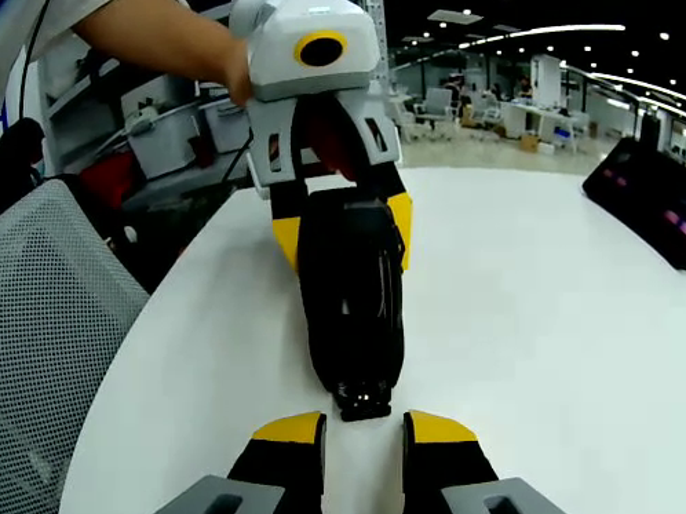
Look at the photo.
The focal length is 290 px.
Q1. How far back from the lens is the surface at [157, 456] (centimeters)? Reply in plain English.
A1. Seen from the camera, the surface at [157, 456] lies at a depth of 11.1cm.

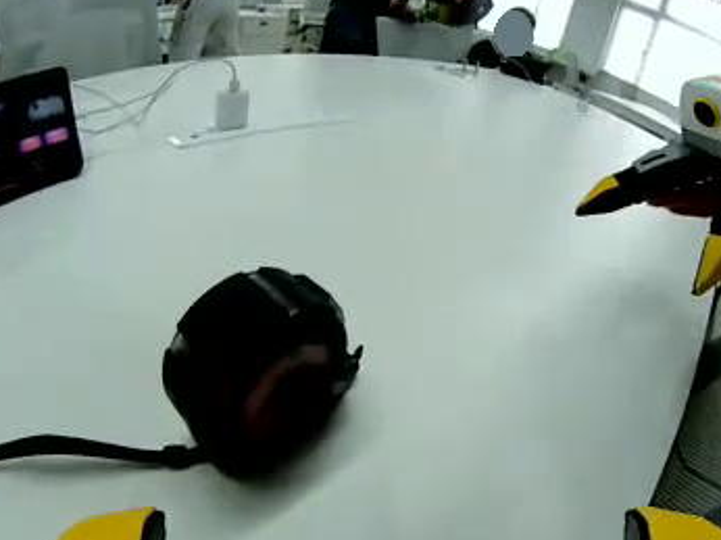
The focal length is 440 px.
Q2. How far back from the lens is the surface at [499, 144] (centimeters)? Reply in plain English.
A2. Seen from the camera, the surface at [499, 144] lies at a depth of 72.2cm.

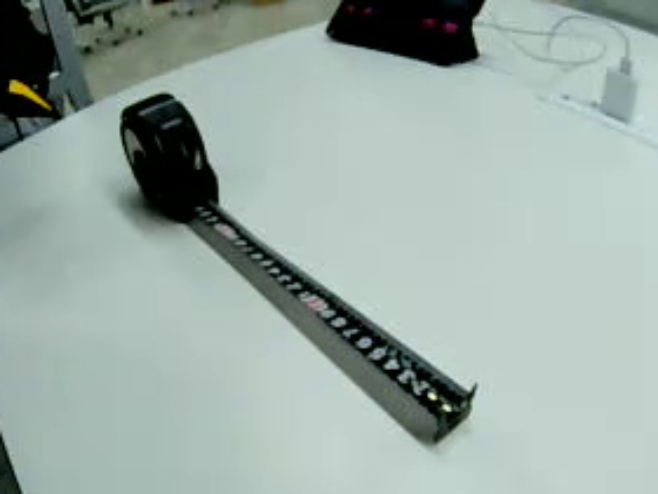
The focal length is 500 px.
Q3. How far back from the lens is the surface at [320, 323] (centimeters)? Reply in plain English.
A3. Seen from the camera, the surface at [320, 323] lies at a depth of 26.3cm.

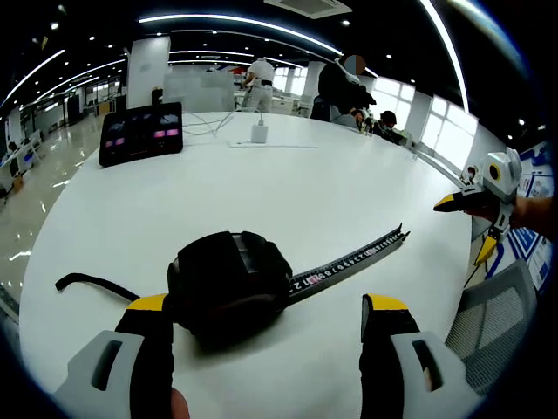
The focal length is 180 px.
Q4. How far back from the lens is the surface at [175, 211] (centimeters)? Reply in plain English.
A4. Seen from the camera, the surface at [175, 211] lies at a depth of 23.4cm.

